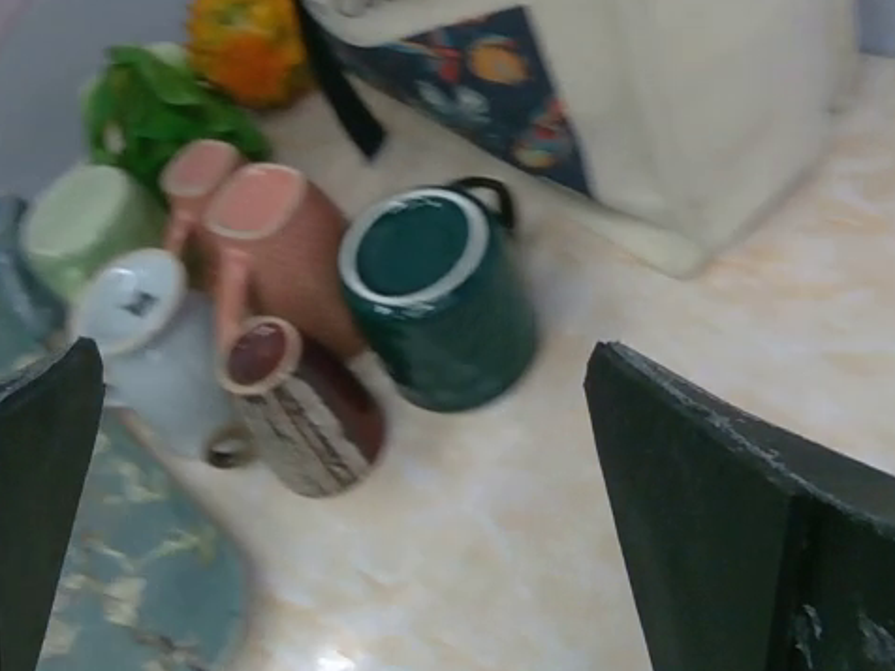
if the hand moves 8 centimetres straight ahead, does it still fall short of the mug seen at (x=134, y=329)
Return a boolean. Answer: true
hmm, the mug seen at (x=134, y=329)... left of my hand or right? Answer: left
